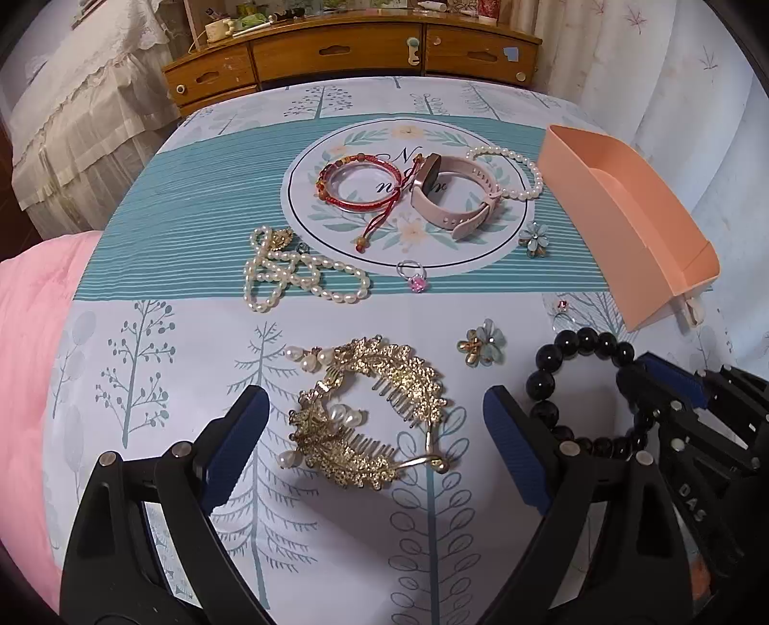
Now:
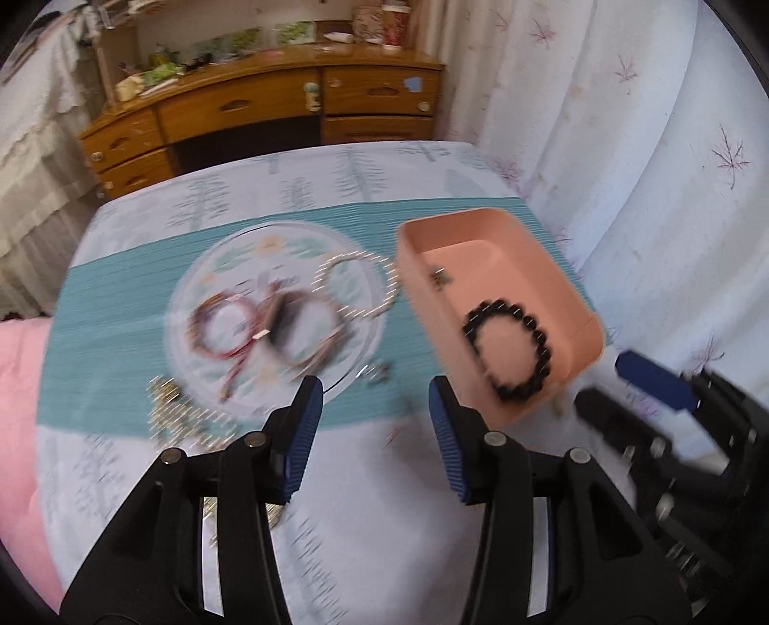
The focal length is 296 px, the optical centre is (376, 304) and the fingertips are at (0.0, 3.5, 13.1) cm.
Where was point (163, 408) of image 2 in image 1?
[265, 259]
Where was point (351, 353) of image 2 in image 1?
[508, 225]
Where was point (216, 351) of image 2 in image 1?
[352, 203]
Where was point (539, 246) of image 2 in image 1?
[660, 179]
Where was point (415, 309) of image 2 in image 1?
[560, 205]
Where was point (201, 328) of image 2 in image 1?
[333, 183]
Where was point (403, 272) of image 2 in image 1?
[546, 173]
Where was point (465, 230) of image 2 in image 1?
[594, 155]
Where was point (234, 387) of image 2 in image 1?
[372, 238]
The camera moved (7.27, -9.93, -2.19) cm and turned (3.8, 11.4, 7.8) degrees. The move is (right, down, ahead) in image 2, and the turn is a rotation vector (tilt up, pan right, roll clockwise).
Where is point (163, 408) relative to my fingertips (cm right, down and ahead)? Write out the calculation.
Same point in image 1: (265, 259)
Lens distortion: too large to triangulate
Depth ≈ 20.3 cm
Right of the camera ≈ -19.3 cm
Down from the camera ≈ 9.4 cm
From the fingertips = (right, down, depth) - fingertips = (-19.3, 9.4, 20.3) - (0.0, 3.5, 13.1) = (-19.3, 5.9, 7.2) cm
Is that point where the fingertips would close? no
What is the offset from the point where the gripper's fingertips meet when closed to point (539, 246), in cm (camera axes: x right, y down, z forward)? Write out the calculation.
Same point in image 1: (660, 179)
Lens distortion: too large to triangulate
Depth ≈ 27.0 cm
Right of the camera ≈ 16.9 cm
Down from the camera ≈ -6.0 cm
From the fingertips = (right, down, depth) - fingertips = (16.9, -6.0, 27.0) - (0.0, 3.5, 13.1) = (16.9, -9.5, 13.9) cm
Is that point where the fingertips would close? no
